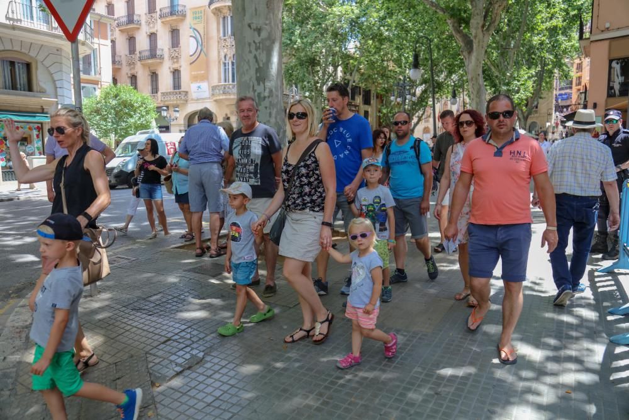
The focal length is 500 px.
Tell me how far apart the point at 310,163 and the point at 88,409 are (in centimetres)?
225

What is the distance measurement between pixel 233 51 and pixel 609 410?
130 feet

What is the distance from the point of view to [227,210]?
20.3 feet

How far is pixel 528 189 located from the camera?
3676 mm

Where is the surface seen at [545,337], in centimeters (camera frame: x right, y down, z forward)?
(187, 104, 409)

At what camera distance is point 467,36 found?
1540 centimetres

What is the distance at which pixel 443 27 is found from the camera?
63.7 feet

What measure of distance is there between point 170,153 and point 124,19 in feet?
103

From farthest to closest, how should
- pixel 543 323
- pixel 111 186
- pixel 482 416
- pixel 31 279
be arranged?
pixel 111 186 → pixel 31 279 → pixel 543 323 → pixel 482 416

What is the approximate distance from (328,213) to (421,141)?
197 cm

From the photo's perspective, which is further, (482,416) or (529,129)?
(529,129)

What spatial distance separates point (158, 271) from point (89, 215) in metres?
2.80

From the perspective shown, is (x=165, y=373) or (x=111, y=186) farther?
(x=111, y=186)

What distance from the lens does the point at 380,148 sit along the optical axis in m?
7.21

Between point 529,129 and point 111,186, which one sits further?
point 529,129

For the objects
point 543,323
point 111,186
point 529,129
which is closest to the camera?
point 543,323

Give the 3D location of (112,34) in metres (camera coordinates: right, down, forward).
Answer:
(-18.72, -16.24, 46.72)

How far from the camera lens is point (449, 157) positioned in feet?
17.1

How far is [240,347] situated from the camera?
391cm

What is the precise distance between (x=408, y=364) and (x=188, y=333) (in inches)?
72.1

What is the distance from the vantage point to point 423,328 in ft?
14.0

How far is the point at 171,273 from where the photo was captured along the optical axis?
5941 millimetres

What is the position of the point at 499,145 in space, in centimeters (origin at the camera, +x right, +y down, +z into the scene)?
(135, -47, 368)
